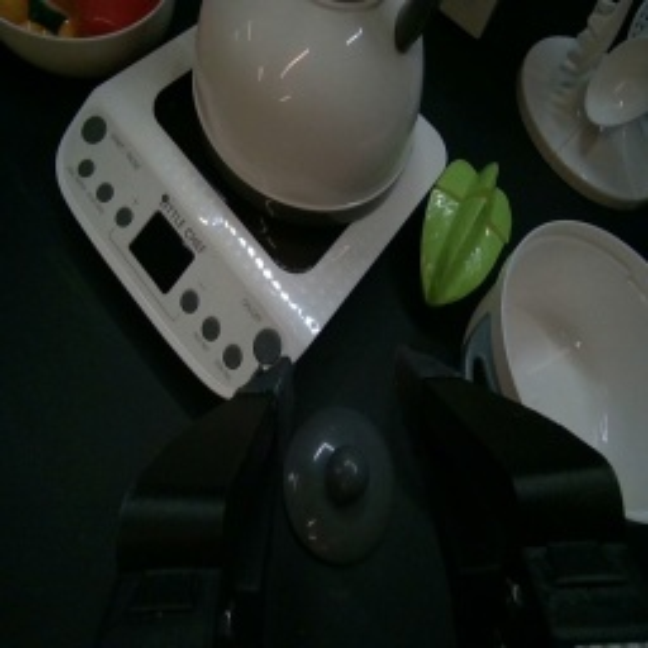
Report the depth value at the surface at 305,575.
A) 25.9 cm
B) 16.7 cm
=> B
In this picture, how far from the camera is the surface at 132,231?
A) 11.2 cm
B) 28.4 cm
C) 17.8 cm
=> C
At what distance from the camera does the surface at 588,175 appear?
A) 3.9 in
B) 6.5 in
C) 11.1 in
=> C
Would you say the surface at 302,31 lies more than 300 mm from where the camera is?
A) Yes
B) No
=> B
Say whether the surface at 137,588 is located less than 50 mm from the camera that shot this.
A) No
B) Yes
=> A
